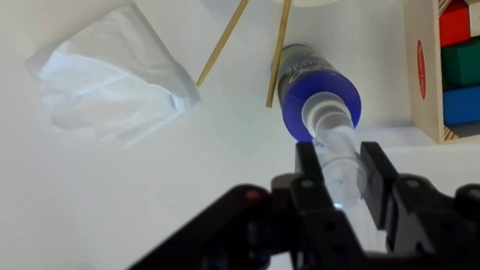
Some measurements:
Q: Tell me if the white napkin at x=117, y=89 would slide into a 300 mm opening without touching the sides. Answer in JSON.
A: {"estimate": true}
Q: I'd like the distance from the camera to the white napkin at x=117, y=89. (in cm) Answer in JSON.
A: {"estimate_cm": 35.6}
